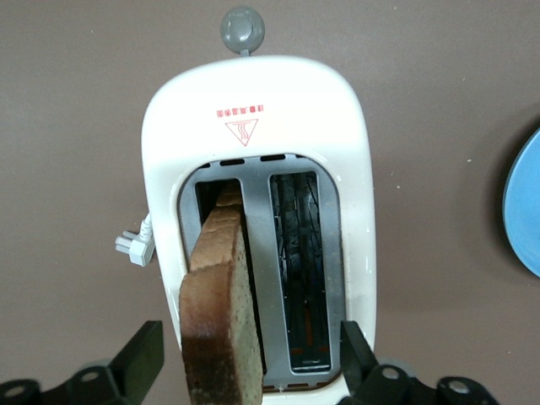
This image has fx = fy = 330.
Q1. how far left right up down to get on the white toaster at (253, 93)
Give it in cm.
A1. Move the gripper 0.1 cm to the right and 11.8 cm up.

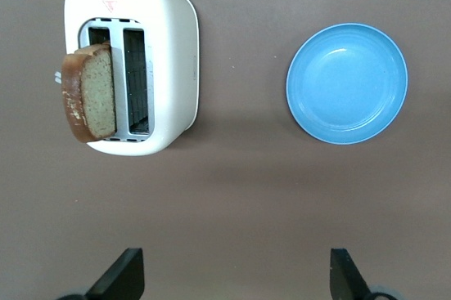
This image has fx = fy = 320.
Q2. how far left right up down to get on the toaster at (133, 61)
Give it in cm.
A2. Move the gripper 14.8 cm to the left and 13.4 cm up.

